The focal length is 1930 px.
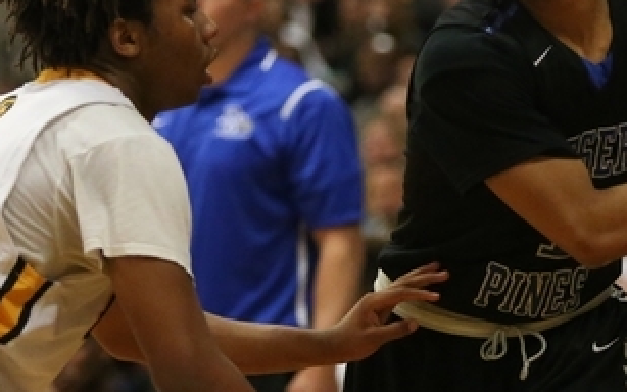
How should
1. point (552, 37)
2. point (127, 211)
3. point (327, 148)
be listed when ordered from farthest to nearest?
point (327, 148) > point (552, 37) > point (127, 211)

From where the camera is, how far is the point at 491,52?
166 inches

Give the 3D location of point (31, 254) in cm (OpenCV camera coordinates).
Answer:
(-55, 11, 377)

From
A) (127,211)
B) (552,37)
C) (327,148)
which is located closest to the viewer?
(127,211)

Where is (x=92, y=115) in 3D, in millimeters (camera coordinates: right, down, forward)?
(-427, -156, 3749)

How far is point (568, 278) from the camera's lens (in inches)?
175

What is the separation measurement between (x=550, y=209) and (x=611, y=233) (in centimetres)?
14

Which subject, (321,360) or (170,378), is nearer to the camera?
(170,378)

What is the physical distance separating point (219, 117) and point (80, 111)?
101 inches

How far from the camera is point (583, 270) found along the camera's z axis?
14.6ft

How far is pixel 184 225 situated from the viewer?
3.70 metres

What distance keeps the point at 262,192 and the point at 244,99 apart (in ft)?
1.07

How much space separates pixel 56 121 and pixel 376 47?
10.1 m

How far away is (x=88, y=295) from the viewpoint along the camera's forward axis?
3.89 meters

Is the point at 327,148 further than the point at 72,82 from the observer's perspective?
Yes

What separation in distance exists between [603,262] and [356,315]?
0.65 meters

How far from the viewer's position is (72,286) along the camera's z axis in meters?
3.84

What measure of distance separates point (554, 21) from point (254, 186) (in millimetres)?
2013

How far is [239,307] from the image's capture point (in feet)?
20.3

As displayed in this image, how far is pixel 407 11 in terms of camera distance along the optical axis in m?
14.6

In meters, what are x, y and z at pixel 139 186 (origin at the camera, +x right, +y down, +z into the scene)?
(-0.33, -0.02, 3.66)

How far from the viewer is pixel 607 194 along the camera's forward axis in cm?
406

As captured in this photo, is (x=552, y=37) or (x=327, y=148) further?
(x=327, y=148)
